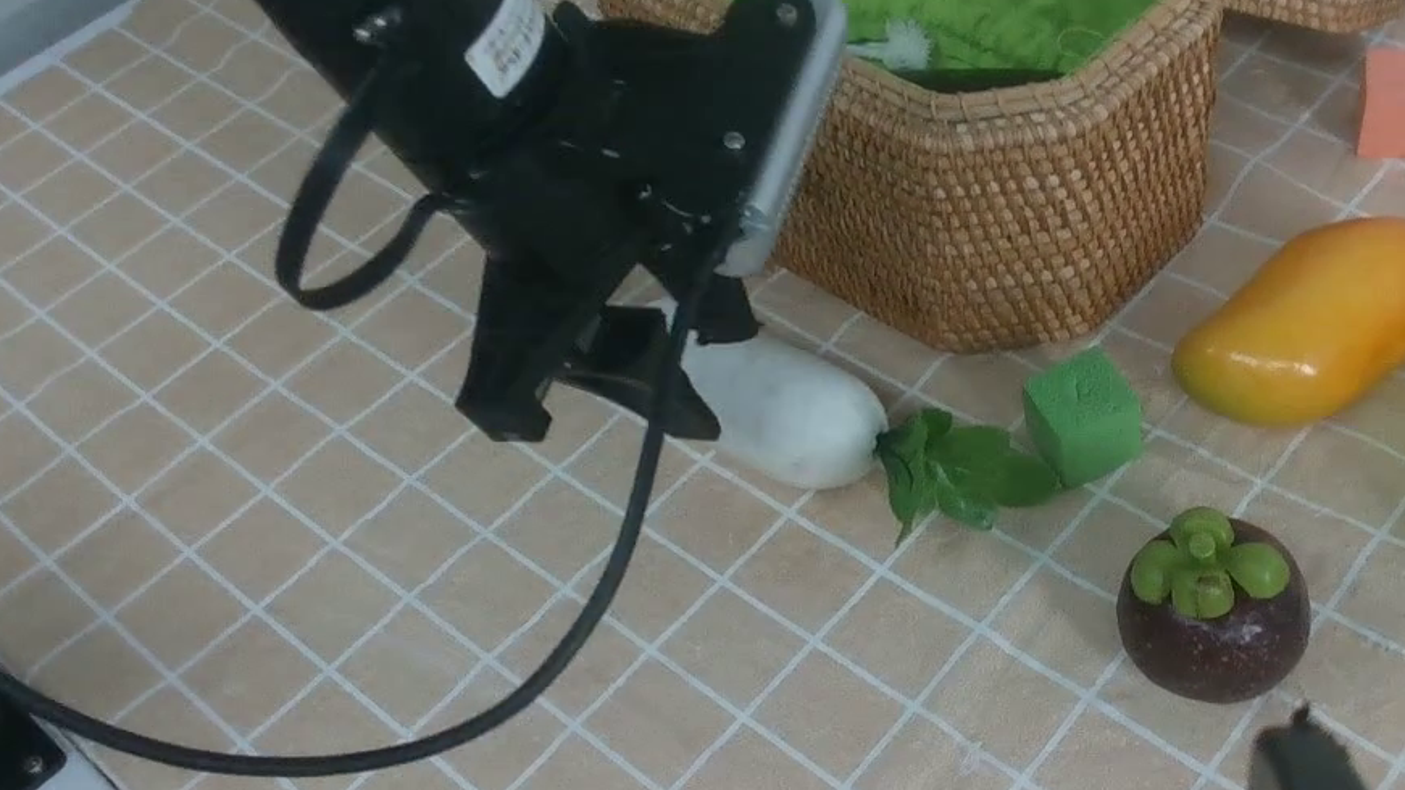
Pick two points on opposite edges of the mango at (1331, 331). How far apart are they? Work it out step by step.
True size ~ 6.4 cm
Endpoints: (1266, 260), (1378, 383)
Apparent size = sqrt((1378 - 1266)**2 + (383 - 260)**2) = 166 px
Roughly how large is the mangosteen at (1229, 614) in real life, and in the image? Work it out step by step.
True size ~ 6.3 cm
Endpoints: (1127, 574), (1305, 645)
Apparent size = sqrt((1305 - 1127)**2 + (645 - 574)**2) = 192 px
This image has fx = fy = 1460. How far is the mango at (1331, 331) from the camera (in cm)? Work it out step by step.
Distance = focal length * true size / apparent size = 1460 * 6.4 / 166 = 56.3 cm
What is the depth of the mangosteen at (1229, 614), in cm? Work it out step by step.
Distance = focal length * true size / apparent size = 1460 * 6.3 / 192 = 47.9 cm
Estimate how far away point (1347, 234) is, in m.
0.577
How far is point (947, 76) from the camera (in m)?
0.684
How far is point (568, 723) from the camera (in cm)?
53.7
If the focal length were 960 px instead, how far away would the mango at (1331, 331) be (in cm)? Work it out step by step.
Distance = focal length * true size / apparent size = 960 * 6.4 / 166 = 37.0 cm
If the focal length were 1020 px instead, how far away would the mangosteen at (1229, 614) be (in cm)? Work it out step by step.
Distance = focal length * true size / apparent size = 1020 * 6.3 / 192 = 33.5 cm
